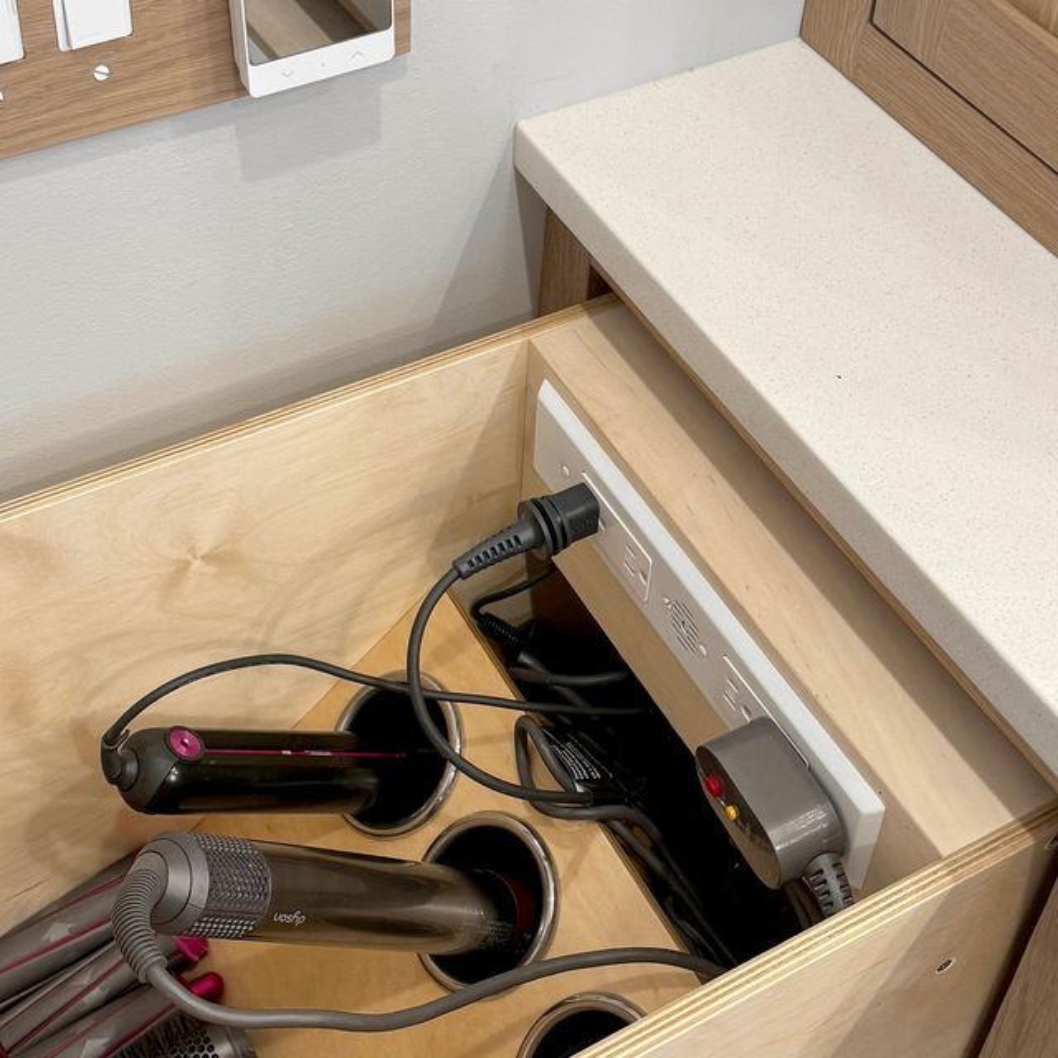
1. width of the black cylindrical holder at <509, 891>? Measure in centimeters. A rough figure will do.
8 centimeters wide.
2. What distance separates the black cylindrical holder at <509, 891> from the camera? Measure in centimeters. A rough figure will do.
114 centimeters or so.
